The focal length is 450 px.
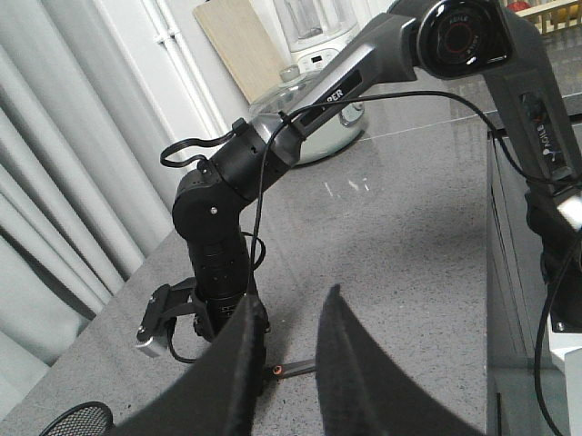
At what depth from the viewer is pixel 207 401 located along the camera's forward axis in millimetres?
68

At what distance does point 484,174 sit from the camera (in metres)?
0.70

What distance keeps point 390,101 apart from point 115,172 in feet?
2.18

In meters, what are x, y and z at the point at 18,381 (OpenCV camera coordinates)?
(-0.393, 0.262, 0.651)

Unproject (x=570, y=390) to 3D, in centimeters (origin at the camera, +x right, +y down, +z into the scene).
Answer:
(29.1, 19.9, 47.2)

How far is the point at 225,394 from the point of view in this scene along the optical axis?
0.230 feet

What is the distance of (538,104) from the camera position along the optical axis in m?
0.40

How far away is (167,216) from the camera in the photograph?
3.186ft

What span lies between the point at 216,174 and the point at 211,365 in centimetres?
31.8

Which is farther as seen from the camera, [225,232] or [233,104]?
[233,104]

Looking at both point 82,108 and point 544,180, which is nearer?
point 544,180

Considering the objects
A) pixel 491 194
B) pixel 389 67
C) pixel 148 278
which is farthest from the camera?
pixel 148 278

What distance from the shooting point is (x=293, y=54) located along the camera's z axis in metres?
1.30

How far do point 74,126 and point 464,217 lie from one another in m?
0.69

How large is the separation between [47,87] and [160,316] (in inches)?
22.05

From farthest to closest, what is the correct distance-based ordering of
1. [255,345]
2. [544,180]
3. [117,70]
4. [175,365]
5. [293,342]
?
1. [117,70]
2. [175,365]
3. [293,342]
4. [544,180]
5. [255,345]

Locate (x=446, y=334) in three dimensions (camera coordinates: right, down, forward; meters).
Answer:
(0.163, 0.142, 0.475)

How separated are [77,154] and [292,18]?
0.77 metres

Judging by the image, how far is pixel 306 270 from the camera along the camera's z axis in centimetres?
66.3

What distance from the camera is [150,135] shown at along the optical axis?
970 millimetres

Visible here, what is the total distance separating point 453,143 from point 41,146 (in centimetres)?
71.7

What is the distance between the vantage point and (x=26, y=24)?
0.77 m

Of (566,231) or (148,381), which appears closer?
(566,231)
